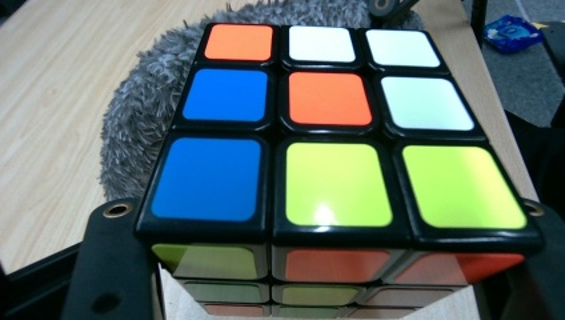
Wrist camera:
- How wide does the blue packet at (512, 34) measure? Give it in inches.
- Just about 6.6 in.
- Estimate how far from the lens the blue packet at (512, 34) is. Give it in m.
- About 1.095 m from the camera.
